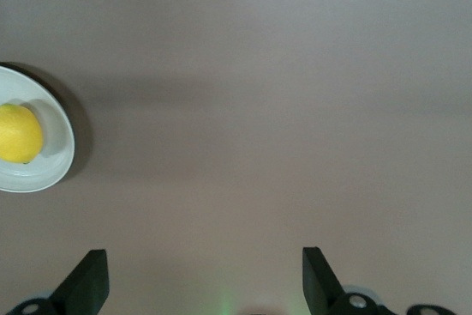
How far ahead, along the approach direction, is the lemon from the gripper fingers? Estimated 25.8 centimetres.
Gripper needs to face the lemon. What's the shift across and up/down? The offset is 25.7 centimetres left and 2.6 centimetres up.
